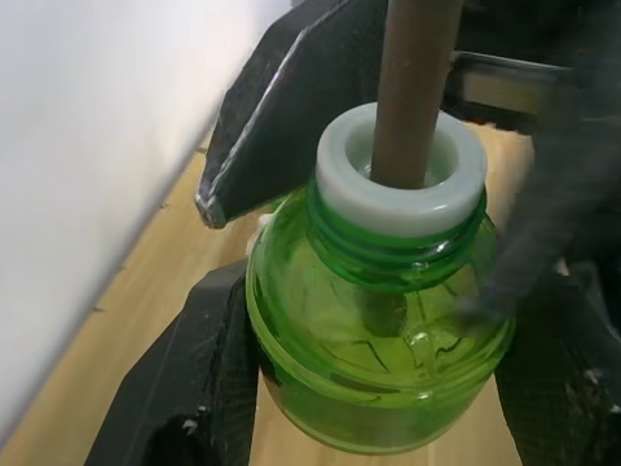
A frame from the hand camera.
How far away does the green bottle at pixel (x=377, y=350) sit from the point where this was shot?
6.7cm
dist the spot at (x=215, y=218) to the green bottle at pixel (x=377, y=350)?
3.0cm
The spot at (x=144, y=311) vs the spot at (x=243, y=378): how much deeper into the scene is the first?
22.9cm
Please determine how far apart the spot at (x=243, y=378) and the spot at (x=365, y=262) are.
2.4cm
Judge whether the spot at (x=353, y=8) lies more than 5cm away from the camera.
yep
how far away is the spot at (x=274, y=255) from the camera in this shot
7.2cm
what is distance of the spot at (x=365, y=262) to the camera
6.4cm
